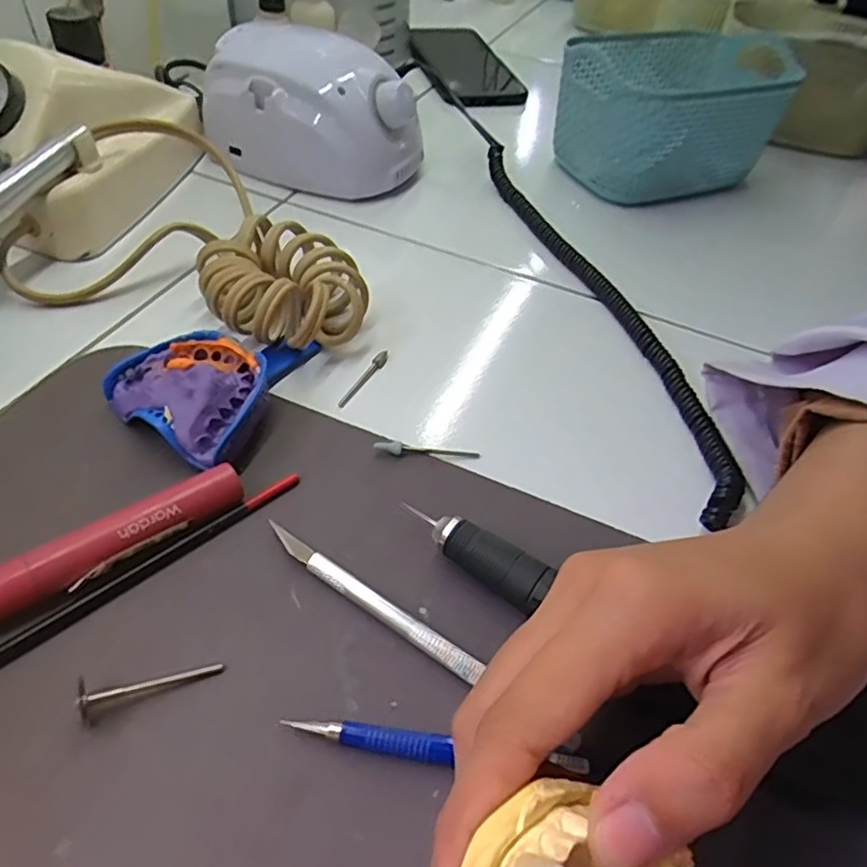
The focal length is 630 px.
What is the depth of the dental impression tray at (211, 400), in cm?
29.9
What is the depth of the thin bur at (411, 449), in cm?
29.0
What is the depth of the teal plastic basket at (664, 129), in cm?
49.8
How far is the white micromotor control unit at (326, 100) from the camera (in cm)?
45.3
